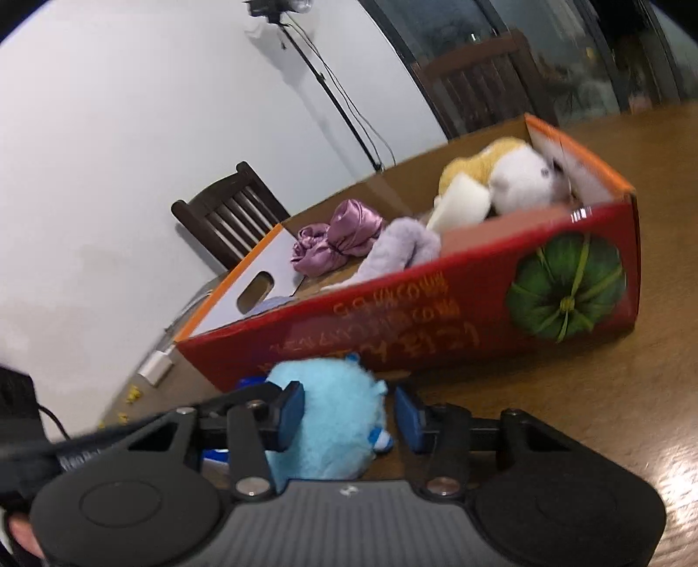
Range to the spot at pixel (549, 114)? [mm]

Measured from the camera, the spot at pixel (549, 114) is 735mm away.

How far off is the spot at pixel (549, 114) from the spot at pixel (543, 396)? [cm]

The vector from the spot at pixel (543, 396) to the spot at pixel (549, 114) has a length of 106.0cm.

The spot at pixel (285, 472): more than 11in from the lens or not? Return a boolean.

false

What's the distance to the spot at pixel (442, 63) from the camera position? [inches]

In this image, the depth of the spot at pixel (442, 63) is roughly 30.4in.

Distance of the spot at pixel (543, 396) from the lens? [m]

Relative to the camera, the spot at pixel (543, 396) sits at a depth of 0.126m.

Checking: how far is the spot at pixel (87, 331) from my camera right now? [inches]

In camera coordinates, the spot at pixel (87, 331) has a depth of 21.0in.

